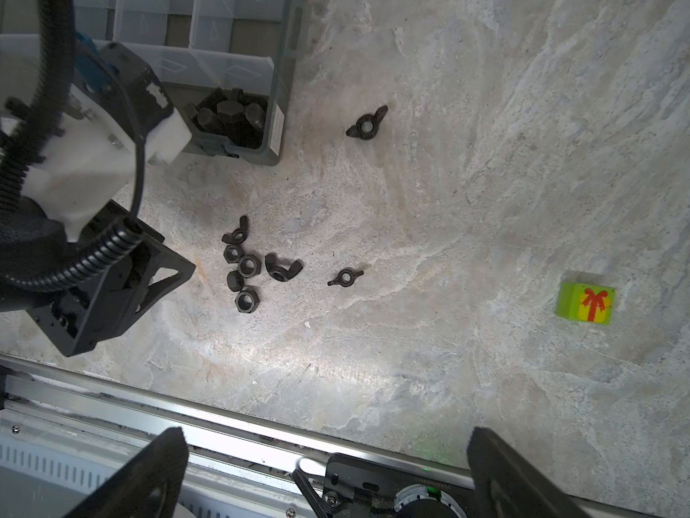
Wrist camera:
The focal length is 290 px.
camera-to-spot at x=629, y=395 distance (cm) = 26.1
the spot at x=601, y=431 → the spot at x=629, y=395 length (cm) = 3.8
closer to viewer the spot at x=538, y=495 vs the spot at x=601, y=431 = spot at x=538, y=495
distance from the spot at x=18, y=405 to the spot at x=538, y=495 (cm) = 54.0
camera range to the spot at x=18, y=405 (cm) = 33.0
